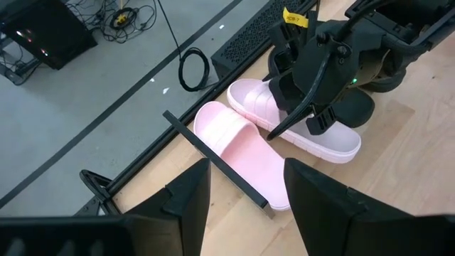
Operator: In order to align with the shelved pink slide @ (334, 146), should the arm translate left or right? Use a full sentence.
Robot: To grasp the shelved pink slide @ (334, 146), the jaws have to slide right.
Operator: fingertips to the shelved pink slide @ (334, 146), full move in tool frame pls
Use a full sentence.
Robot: Move 16.5 centimetres to the right, 10.0 centimetres down and 25.6 centimetres forward.
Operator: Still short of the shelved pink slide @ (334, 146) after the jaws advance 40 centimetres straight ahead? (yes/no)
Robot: No
